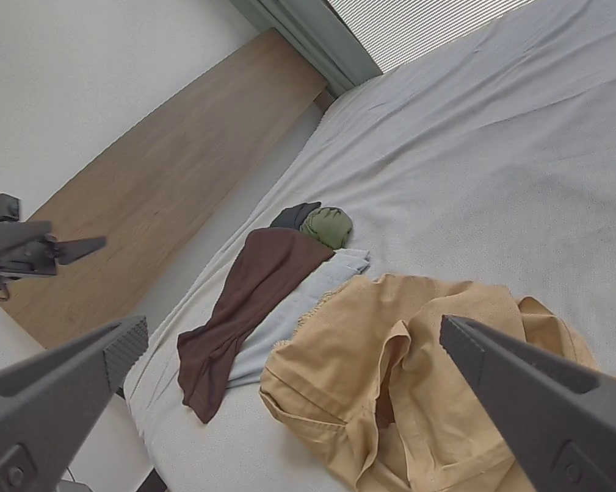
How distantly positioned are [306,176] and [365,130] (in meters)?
0.231

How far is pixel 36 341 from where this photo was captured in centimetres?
71.4

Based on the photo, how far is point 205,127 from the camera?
1.029m

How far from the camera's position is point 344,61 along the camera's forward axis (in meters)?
1.232

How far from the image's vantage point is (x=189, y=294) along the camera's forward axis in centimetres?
89.5

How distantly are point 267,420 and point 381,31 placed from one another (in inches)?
54.87

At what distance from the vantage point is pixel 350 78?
1292mm

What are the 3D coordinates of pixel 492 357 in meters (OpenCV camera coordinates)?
(0.048, 0.031, 0.078)

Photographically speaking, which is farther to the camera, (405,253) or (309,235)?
(309,235)

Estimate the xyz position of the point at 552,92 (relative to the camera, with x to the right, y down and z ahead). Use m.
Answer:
(0.433, -0.237, 0.424)

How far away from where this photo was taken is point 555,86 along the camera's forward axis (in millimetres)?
426

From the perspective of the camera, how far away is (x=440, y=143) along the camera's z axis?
1.911 feet

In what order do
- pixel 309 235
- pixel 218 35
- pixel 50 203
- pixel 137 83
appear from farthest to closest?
pixel 218 35
pixel 137 83
pixel 50 203
pixel 309 235

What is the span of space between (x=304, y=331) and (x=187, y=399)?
1.096 feet

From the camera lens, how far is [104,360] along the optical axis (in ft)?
0.241

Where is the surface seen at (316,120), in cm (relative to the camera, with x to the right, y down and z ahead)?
(4.4, -58.8, 141.6)

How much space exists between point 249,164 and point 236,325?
709 mm

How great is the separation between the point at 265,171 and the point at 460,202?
903 mm

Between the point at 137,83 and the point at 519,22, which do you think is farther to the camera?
the point at 137,83

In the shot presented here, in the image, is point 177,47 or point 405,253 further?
point 177,47

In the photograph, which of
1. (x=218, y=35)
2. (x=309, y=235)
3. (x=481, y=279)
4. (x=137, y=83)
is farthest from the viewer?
(x=218, y=35)

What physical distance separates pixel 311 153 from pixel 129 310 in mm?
780

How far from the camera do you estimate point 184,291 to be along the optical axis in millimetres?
1006
